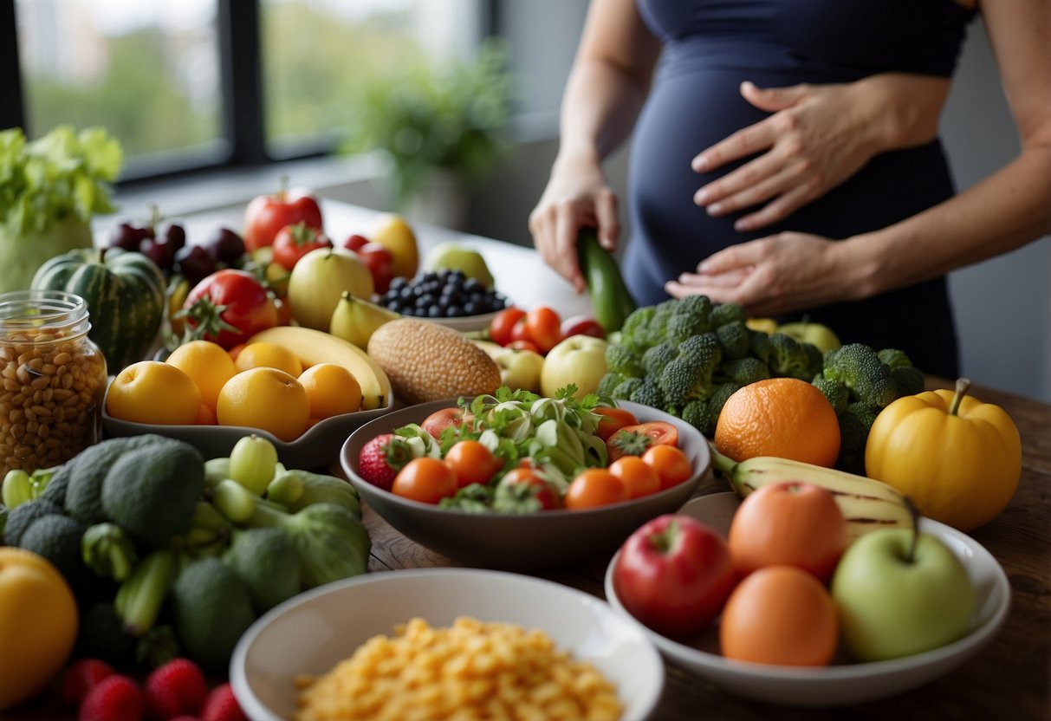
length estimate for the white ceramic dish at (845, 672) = 8 inches
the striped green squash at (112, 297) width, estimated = 4 inches
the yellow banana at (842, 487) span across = 2 inches
